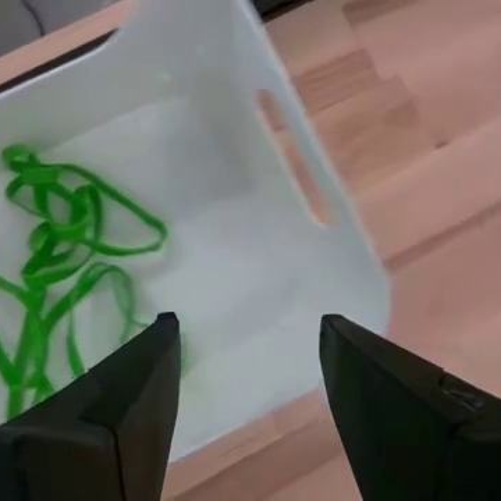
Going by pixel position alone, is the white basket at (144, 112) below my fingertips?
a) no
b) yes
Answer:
a
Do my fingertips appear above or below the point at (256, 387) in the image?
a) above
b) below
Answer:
a
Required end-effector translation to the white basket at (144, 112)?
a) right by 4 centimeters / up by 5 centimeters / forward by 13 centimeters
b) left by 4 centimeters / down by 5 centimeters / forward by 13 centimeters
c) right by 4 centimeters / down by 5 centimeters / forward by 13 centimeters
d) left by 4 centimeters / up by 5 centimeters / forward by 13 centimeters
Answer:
d
